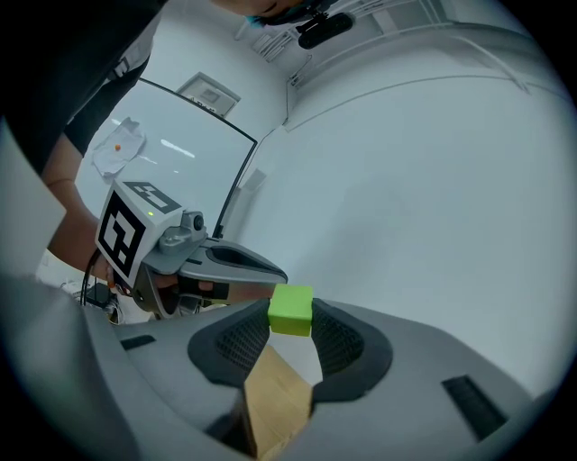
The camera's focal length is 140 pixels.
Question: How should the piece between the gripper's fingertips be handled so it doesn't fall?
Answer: Keep the fingers closed on its sides and move it slowly until it is resting on something.

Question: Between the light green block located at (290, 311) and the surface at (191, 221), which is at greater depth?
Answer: the surface at (191, 221)

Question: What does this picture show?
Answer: A gripper's black fingers hold a small green block above a wooden piece, while a person holds another gripper with black-and-white markers in a room with white walls and a whiteboard.

